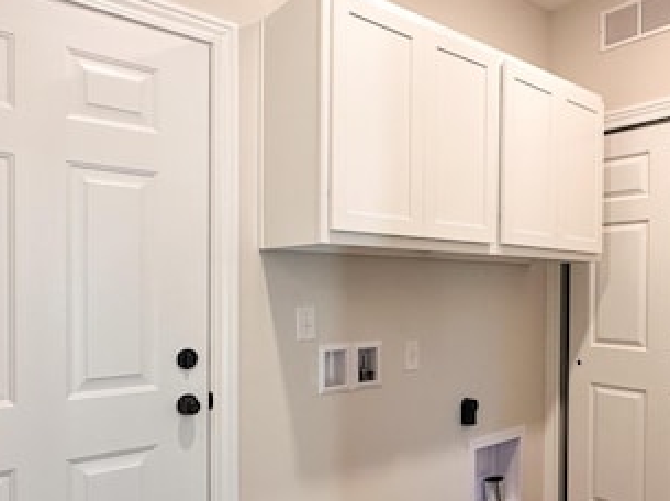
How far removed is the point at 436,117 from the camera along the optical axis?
2021 millimetres

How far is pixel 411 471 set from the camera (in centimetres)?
237

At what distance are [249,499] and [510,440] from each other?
1442 millimetres

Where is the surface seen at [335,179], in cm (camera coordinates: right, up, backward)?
(1, 21, -177)

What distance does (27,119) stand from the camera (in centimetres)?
168

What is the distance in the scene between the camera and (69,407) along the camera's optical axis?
5.56ft

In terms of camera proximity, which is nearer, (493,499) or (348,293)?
(348,293)

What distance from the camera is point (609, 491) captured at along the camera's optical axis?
2.64 metres

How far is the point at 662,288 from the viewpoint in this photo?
2.50 meters

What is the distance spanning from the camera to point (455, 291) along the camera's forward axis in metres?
2.57

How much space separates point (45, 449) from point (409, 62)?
159 centimetres

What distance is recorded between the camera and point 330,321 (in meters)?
2.18

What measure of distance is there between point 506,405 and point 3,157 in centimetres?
227

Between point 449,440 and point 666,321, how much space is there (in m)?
1.13

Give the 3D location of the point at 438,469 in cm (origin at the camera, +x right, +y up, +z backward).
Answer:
(47, -97, -246)

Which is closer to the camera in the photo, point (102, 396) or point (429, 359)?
point (102, 396)

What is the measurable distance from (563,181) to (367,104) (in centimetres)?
106

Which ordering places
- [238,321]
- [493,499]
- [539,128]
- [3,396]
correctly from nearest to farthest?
[3,396]
[238,321]
[539,128]
[493,499]

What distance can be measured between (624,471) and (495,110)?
181 cm

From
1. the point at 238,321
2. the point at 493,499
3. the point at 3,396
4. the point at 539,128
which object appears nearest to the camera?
the point at 3,396

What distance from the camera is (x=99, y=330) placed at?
5.75 feet

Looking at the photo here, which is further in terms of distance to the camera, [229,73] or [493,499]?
[493,499]

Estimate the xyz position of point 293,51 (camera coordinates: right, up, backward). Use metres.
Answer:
(-0.11, 0.61, -1.91)
